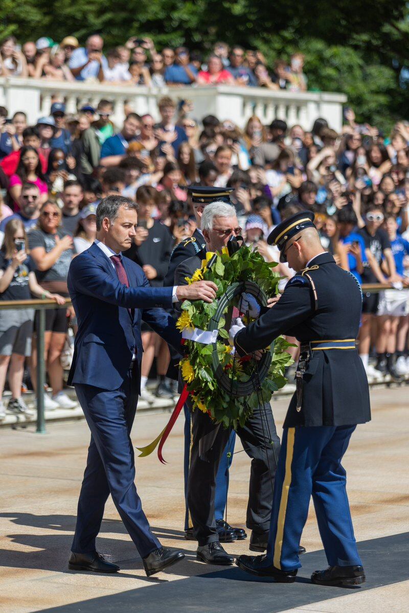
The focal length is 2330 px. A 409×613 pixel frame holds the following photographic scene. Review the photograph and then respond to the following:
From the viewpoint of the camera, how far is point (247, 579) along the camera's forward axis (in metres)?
12.9

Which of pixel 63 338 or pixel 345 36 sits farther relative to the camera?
pixel 345 36

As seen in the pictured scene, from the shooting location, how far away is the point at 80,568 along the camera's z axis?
13.5 metres

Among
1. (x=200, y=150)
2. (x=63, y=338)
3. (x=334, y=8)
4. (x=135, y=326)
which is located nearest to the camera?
(x=135, y=326)

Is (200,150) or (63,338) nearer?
(63,338)

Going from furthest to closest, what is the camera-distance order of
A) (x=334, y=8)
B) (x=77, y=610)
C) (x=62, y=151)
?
1. (x=334, y=8)
2. (x=62, y=151)
3. (x=77, y=610)

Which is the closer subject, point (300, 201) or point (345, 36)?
point (300, 201)

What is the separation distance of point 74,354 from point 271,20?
190 feet

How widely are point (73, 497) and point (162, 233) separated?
26.5ft

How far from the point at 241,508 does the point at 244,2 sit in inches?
2227

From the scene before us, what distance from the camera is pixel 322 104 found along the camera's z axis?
53.5 metres

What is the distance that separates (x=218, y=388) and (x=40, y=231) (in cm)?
1024

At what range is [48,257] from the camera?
23.3 meters

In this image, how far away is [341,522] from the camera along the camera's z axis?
12.5 m

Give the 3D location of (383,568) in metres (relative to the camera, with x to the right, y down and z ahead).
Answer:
(1.01, 1.48, 13.18)

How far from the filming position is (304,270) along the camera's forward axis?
12734 millimetres

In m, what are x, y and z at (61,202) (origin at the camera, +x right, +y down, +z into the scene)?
(-1.89, -1.37, 30.77)

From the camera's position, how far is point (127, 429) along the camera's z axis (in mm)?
13367

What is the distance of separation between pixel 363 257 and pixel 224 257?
1586cm

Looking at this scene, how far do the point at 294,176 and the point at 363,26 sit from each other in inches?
1332

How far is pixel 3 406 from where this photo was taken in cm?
2302

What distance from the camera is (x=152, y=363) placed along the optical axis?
84.6ft

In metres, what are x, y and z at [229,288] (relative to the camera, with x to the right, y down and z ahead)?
(0.14, -0.10, 13.40)
